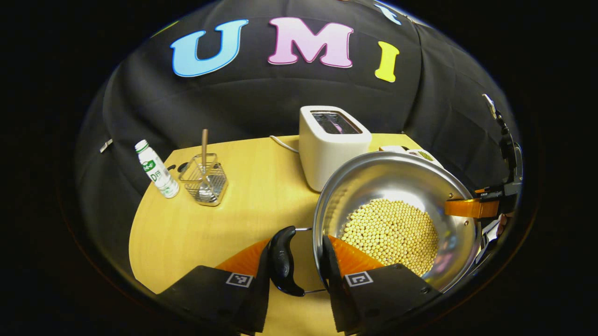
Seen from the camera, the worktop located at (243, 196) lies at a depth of 348 millimeters.
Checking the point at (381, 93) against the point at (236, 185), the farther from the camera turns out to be the point at (381, 93).
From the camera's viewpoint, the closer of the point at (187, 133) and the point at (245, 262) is the point at (245, 262).
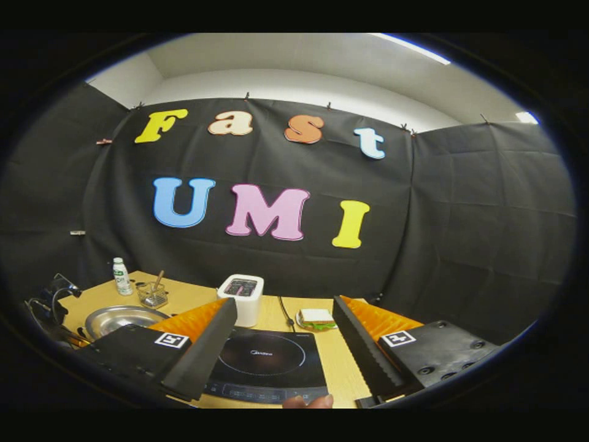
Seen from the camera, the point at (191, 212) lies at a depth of 804 millimeters.
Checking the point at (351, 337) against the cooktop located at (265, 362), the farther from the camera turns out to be the cooktop located at (265, 362).
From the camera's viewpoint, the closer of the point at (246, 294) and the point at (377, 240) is the point at (246, 294).
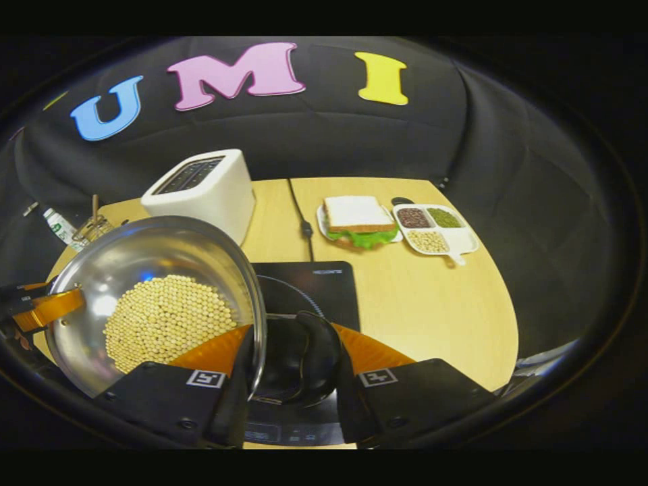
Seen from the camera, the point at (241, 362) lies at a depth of 77 millimeters.
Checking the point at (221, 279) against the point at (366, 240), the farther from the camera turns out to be the point at (366, 240).
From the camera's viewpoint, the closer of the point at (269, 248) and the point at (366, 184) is the point at (269, 248).
